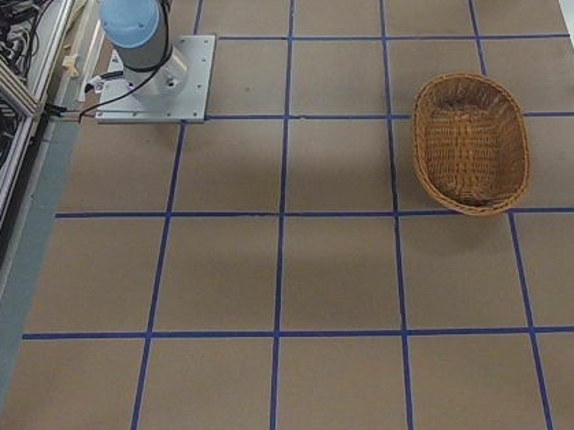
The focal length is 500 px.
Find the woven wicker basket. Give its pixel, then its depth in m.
(470, 130), 1.141 m
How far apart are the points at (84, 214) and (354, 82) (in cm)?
67.0
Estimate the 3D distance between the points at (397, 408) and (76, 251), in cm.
70.1
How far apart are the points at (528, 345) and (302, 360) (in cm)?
41.8
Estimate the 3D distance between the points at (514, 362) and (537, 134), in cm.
50.0
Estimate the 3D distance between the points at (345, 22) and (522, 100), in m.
0.490
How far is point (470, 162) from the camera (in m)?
1.102
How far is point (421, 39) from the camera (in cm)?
129.9
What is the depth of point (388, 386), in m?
0.900
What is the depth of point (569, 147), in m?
1.140
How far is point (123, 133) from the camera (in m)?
1.161
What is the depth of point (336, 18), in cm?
134.3
